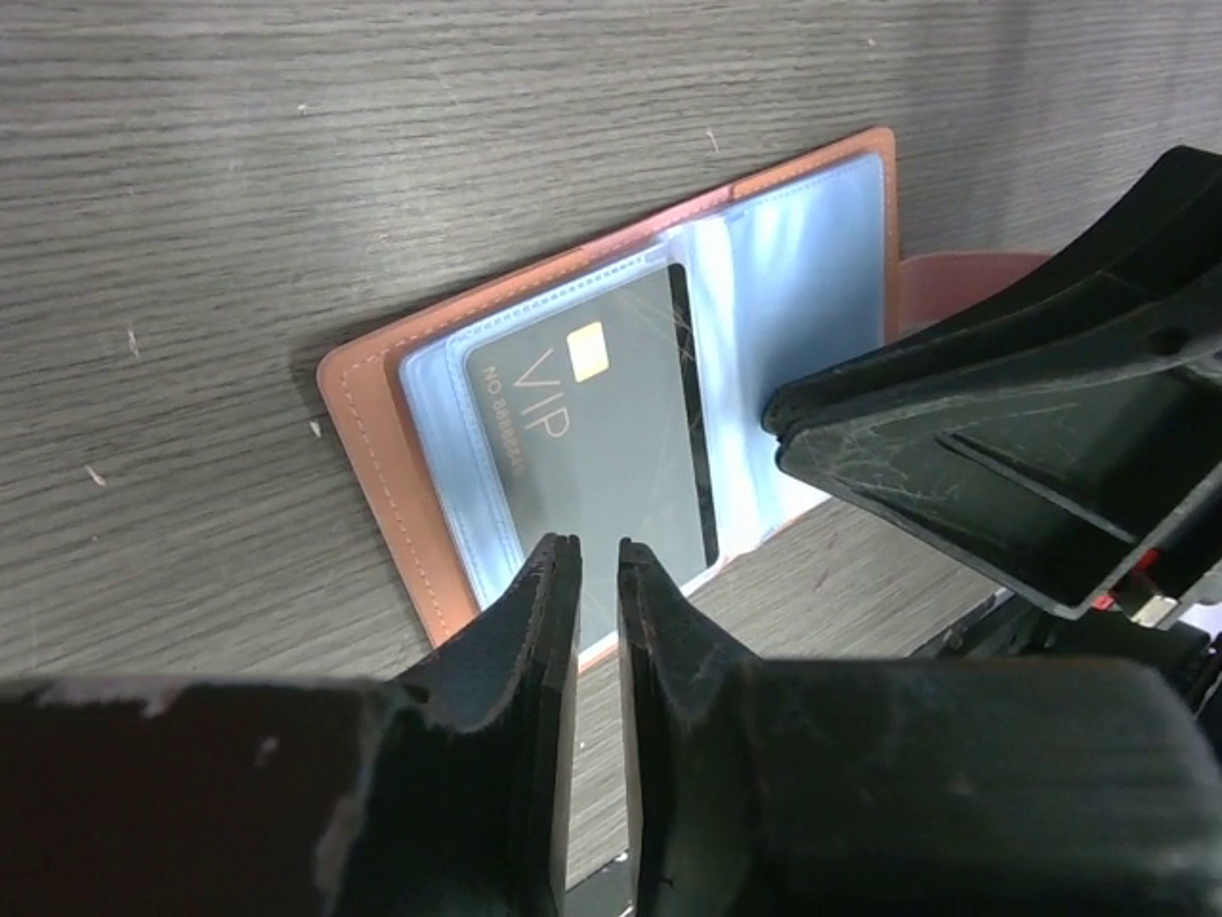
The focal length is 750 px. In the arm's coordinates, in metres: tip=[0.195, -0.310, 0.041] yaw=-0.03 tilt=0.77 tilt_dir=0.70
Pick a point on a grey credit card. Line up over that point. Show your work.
Grey credit card: pixel (587, 396)
Going straight down, the gripper lands at: (545, 519)
Error right in the image ≈ 0.011 m
Error up in the image ≈ 0.026 m
Image right, in the arm's axes = (cos(yaw), sin(yaw)) = (cos(-0.03), sin(-0.03)) = (1.000, -0.030)
Image up, in the arm's axes = (-sin(yaw), cos(yaw)) = (0.030, 1.000)
Move = error right × image right + error up × image up = 0.011 × (1.000, -0.030) + 0.026 × (0.030, 1.000) = (0.012, 0.026) m
New position = tip + move = (0.195, -0.310) + (0.012, 0.026) = (0.207, -0.284) m
Length of the move = √(0.012² + 0.026²) = 0.029 m
Lined up before the move (within 0.02 m)? 0.029 ≥ 0.02, so no
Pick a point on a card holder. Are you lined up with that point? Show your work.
Card holder: pixel (787, 253)
Going straight down, the gripper lands at: (545, 519)
Error right in the image ≈ 0.072 m
Error up in the image ≈ 0.051 m
Image right, in the arm's axes = (cos(yaw), sin(yaw)) = (cos(-0.03), sin(-0.03)) = (1.000, -0.030)
Image up, in the arm's axes = (-sin(yaw), cos(yaw)) = (0.030, 1.000)
Move = error right × image right + error up × image up = 0.072 × (1.000, -0.030) + 0.051 × (0.030, 1.000) = (0.074, 0.049) m
New position = tip + move = (0.195, -0.310) + (0.074, 0.049) = (0.269, -0.261) m
Length of the move = √(0.074² + 0.049²) = 0.089 m
Lined up (within 0.02 m)? 0.089 ≥ 0.02, so no
